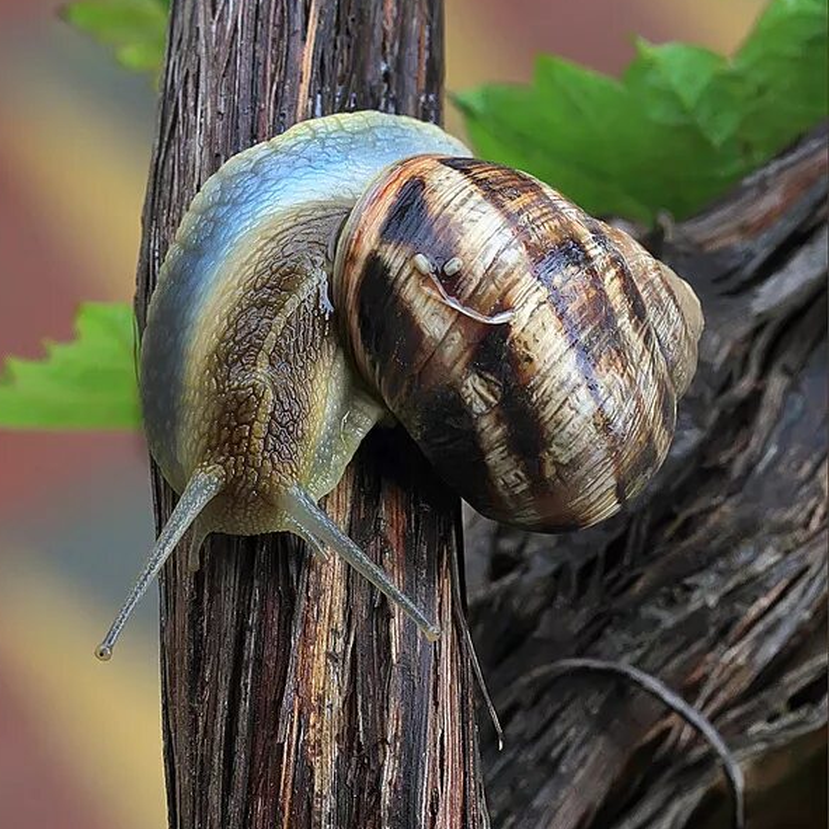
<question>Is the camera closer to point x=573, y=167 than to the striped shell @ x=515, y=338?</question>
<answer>Nope.</answer>
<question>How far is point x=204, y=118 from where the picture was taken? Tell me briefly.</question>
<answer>Estimated at 20.8cm.</answer>
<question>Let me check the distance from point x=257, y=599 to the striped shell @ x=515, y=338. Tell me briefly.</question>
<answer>Just about 3.4cm.</answer>
